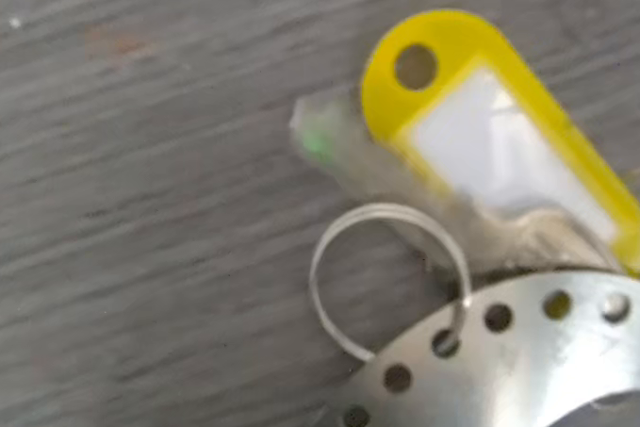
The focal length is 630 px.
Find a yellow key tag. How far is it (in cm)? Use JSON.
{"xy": [457, 106], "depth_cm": 9.3}
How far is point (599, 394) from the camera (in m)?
0.094
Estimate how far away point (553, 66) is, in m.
0.096
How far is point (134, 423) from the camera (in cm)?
9.8
